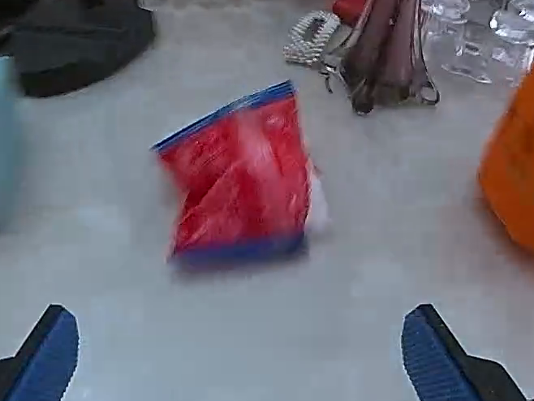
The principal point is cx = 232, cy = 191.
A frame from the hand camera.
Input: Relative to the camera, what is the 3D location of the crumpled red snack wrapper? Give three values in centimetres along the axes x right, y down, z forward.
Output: (0.2, -0.1, 20.6)
